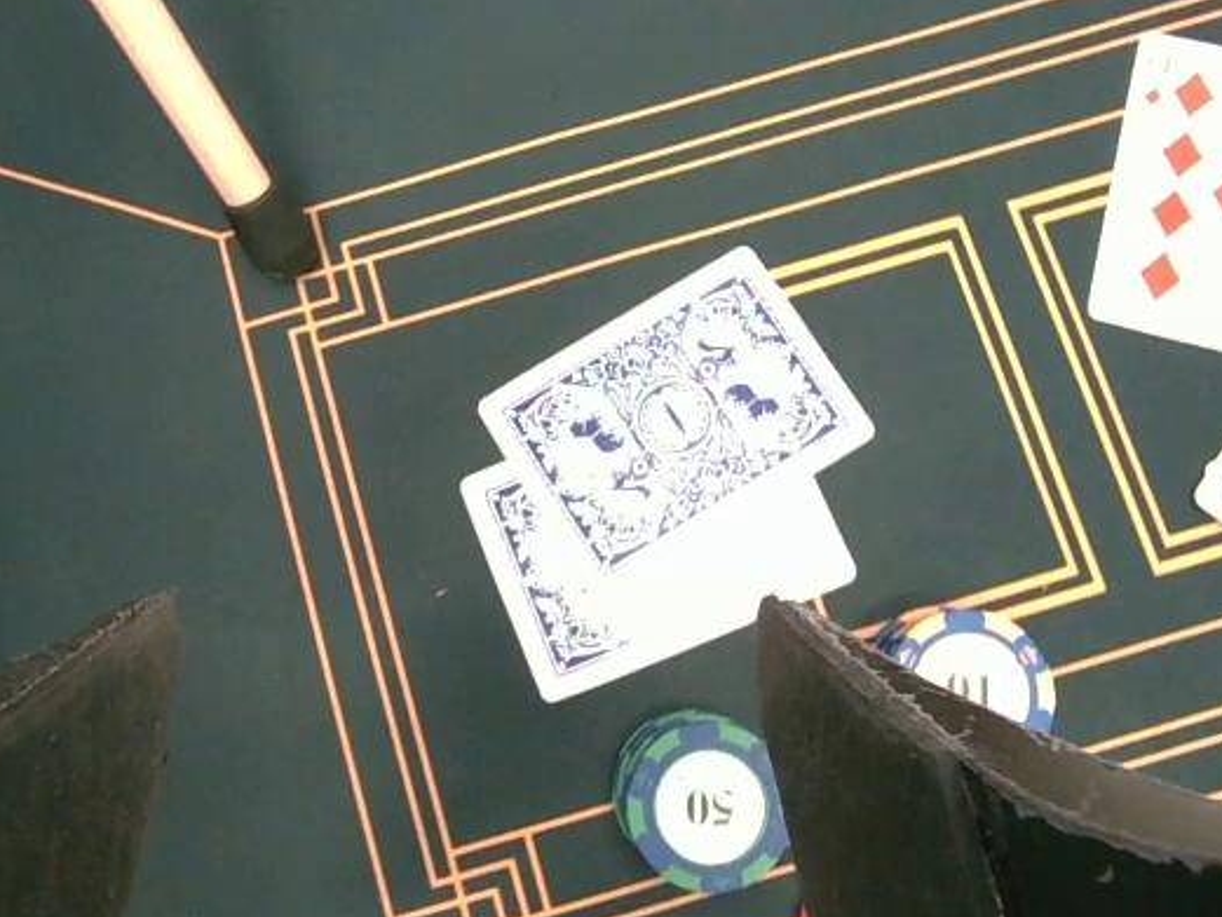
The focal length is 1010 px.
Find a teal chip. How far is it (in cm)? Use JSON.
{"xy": [704, 803], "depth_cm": 24.1}
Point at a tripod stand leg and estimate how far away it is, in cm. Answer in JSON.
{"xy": [155, 64], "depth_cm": 22.9}
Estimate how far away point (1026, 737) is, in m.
0.094
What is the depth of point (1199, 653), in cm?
25.5
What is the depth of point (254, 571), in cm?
27.0
